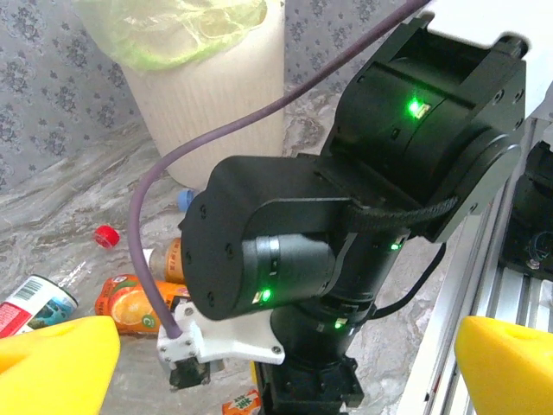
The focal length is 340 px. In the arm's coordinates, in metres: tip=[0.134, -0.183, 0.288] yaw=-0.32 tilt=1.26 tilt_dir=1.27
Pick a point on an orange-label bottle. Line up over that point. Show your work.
Orange-label bottle: pixel (122, 300)
Spot straight below the gripper: below the image
Offset right in the image ≈ -0.186 m
Offset up in the image ≈ 0.149 m
Image right, in the arm's axes = (cos(yaw), sin(yaw)) = (cos(-0.32), sin(-0.32)) = (0.949, -0.315)
Image up, in the arm's axes = (-sin(yaw), cos(yaw)) = (0.315, 0.949)
Move = offset right · image right + offset up · image up = -0.186 · (0.949, -0.315) + 0.149 · (0.315, 0.949) = (-0.130, 0.200) m
Target = tip + move = (0.134, -0.183) + (-0.130, 0.200) = (0.004, 0.017) m
Length of the move = √((-0.130)² + 0.200²) = 0.239 m
Lined up before moving (within 0.02 m)? 0.239 ≥ 0.02, so no
